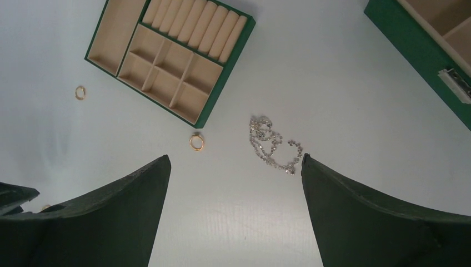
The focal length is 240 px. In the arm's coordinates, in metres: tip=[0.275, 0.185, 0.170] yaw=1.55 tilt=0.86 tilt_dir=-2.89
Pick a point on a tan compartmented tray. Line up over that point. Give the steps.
Tan compartmented tray: pixel (442, 16)
Going straight down, the gripper lands at: (273, 138)
Error right in the picture ≈ 0.173 m
Error up in the picture ≈ 0.132 m
Picture right, in the arm's axes = (cos(yaw), sin(yaw)) = (cos(1.55), sin(1.55)) = (0.021, 1.000)
Picture up, in the arm's axes = (-sin(yaw), cos(yaw)) = (-1.000, 0.021)
Move = error right × picture right + error up × picture up = 0.173 × (0.021, 1.000) + 0.132 × (-1.000, 0.021) = (-0.128, 0.176) m
Target = tip + move = (0.275, 0.185) + (-0.128, 0.176) = (0.147, 0.361) m
Distance to move = √((-0.128)² + 0.176²) = 0.218 m
Lined up already (within 0.02 m)? 0.218 ≥ 0.02, so no
